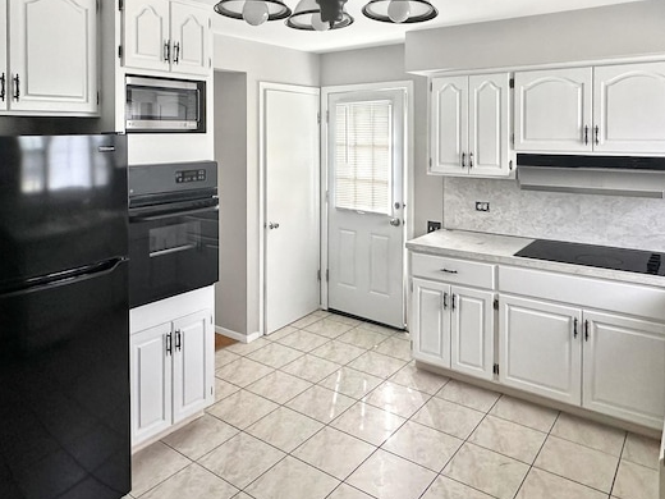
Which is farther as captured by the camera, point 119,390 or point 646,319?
point 646,319

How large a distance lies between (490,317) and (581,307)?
1.75ft

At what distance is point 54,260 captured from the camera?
82.1 inches

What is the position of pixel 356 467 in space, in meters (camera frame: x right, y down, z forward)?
(0.11, 1.08, 2.80)

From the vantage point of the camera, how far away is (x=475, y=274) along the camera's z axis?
3.52 metres

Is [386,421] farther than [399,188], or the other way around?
[399,188]

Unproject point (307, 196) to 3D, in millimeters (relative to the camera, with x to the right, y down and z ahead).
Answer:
(-221, -468, 4852)

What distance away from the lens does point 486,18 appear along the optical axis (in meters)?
3.42

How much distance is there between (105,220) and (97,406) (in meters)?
0.78

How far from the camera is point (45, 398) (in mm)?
2106

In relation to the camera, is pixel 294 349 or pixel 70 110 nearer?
pixel 70 110

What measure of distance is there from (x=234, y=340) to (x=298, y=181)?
1.44m

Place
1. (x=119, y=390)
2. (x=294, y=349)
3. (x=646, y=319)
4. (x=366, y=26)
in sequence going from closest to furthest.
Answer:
(x=119, y=390)
(x=646, y=319)
(x=366, y=26)
(x=294, y=349)

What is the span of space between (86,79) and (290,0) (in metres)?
1.12

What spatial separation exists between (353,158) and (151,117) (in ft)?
7.48

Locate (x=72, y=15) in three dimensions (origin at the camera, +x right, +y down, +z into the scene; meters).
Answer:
(-1.20, -1.08, 2.47)

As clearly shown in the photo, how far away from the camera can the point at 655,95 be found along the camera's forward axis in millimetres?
3072

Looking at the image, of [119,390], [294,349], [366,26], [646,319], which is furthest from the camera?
[294,349]

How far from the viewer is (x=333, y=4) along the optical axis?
155cm

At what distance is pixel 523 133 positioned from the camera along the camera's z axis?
11.5 feet

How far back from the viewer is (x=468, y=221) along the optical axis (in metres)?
4.17

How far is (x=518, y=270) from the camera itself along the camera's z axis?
336 centimetres

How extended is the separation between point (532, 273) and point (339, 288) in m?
2.06
